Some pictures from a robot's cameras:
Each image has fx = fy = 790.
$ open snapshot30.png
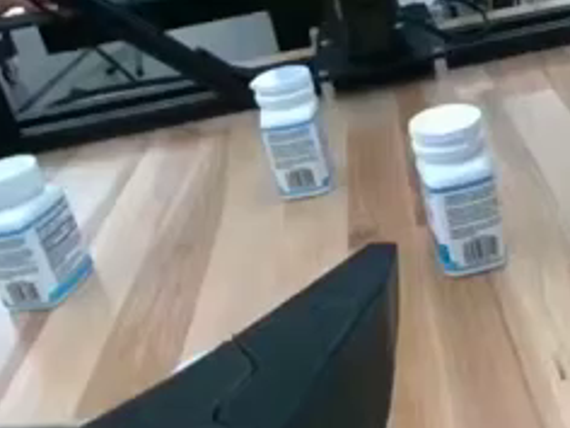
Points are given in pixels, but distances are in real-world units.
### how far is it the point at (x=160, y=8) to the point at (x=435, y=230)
35.1 inches

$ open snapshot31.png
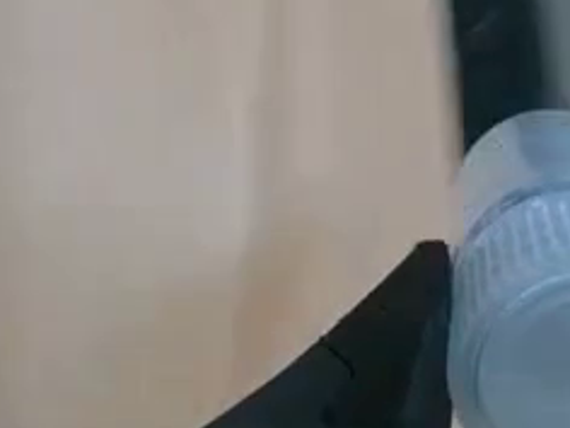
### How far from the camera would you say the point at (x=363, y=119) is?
8.8 inches

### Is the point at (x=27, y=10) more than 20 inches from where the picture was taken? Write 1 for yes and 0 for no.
0

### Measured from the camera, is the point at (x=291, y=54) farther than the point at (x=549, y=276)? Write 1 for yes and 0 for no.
1

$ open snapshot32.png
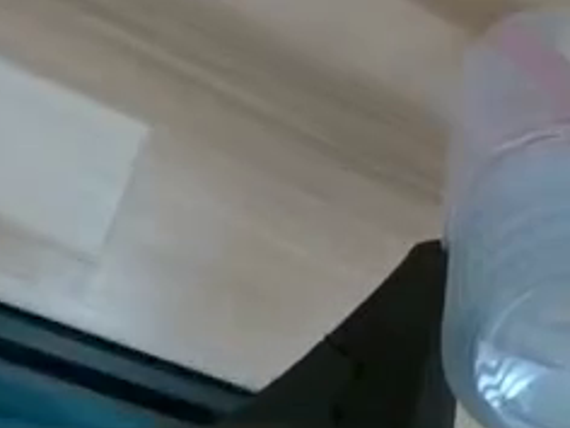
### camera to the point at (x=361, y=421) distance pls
2.5 inches

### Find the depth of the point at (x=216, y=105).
5.9 inches

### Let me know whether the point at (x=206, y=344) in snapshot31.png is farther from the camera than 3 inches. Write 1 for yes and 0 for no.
1

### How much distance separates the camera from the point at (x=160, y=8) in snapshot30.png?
47.8 inches

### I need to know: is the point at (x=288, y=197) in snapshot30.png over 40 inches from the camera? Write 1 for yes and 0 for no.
0

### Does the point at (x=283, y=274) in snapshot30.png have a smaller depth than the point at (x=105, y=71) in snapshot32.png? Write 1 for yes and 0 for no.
0

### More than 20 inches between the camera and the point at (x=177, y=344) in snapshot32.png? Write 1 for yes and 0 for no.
0

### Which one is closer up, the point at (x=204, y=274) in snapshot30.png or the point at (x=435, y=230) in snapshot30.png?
the point at (x=435, y=230) in snapshot30.png

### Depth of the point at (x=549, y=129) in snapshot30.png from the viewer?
22.2 inches

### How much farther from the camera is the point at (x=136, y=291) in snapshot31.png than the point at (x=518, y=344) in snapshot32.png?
4.9 inches

